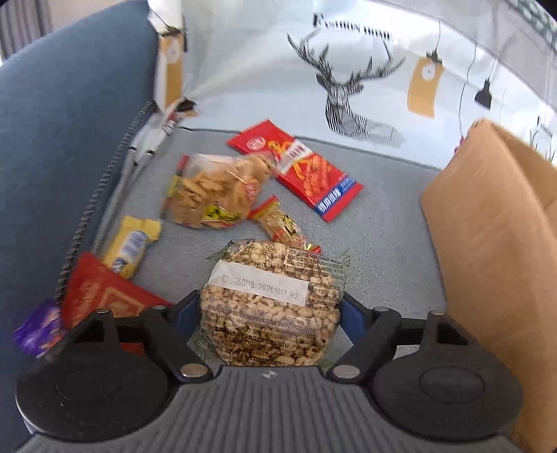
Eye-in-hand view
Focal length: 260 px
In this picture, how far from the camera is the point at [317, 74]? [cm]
The depth is 31.9cm.
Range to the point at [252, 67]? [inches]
Roughly 12.3in from the viewpoint.
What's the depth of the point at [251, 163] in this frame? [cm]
Looks like 18.4cm.
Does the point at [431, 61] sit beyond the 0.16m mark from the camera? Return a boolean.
true
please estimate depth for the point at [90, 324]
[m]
About 0.075m.
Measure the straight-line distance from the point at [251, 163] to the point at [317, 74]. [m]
0.236m
